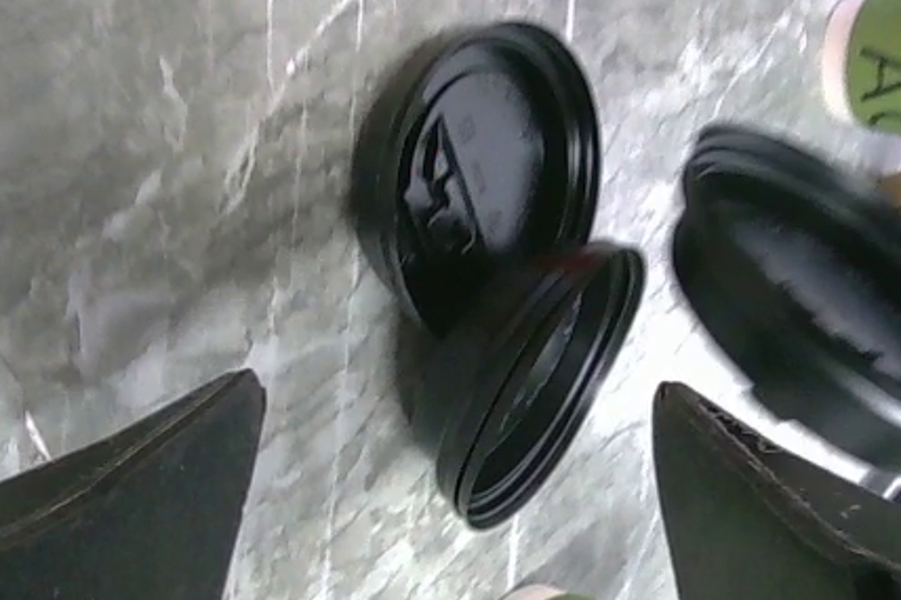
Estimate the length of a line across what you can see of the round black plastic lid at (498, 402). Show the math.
Real span ≈ 7.5 cm
Edge pixels: (448, 500), (580, 248)
Span in pixels = √((580 − 448)² + (500 − 248)²) = 284 px
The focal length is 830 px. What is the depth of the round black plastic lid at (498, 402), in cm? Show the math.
Depth = focal length × real span / span in pixels = 830 × 7.5 / 284 = 21.9 cm
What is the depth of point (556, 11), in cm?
26.0
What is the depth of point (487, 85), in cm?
23.0
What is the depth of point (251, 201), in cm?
20.1
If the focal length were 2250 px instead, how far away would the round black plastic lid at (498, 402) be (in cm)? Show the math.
Depth = focal length × real span / span in pixels = 2250 × 7.5 / 284 = 59.4 cm
